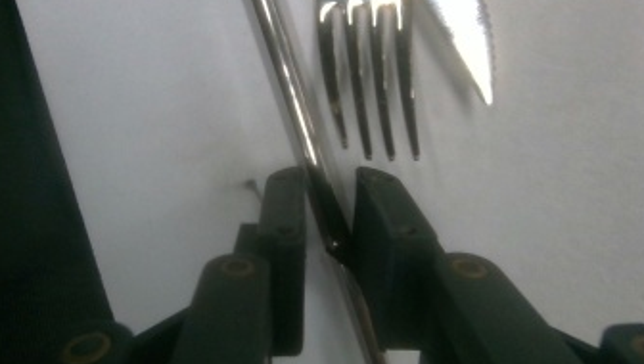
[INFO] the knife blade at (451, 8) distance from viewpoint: 0.104 metres
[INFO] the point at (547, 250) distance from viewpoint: 0.119 metres
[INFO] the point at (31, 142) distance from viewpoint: 0.169 metres
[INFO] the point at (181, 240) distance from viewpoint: 0.109 metres
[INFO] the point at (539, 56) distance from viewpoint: 0.113 metres
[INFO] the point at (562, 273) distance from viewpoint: 0.120 metres
